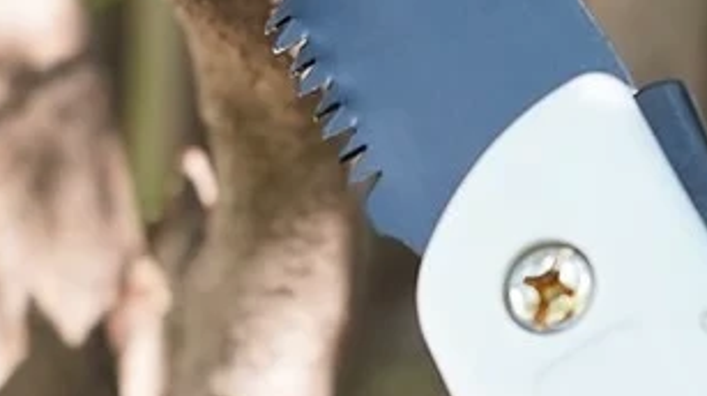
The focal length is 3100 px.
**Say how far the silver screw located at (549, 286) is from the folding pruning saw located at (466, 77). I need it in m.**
about 0.028 m

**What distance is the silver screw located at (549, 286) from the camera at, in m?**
about 0.375 m

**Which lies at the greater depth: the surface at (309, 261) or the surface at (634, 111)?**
the surface at (309, 261)

